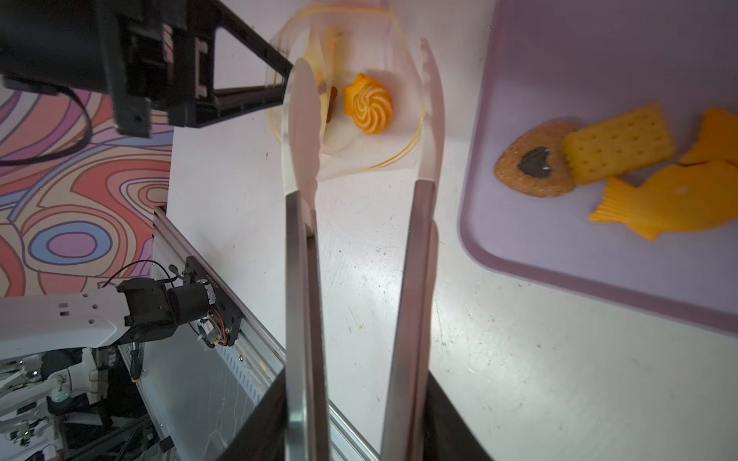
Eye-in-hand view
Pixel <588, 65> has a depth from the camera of 17.8 cm.
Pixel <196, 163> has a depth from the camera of 50.8 cm.
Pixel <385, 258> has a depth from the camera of 27.7 cm.
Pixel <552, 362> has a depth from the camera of 19.9 cm.
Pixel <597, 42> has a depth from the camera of 17.4 cm.
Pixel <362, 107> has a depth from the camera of 26.1 cm.
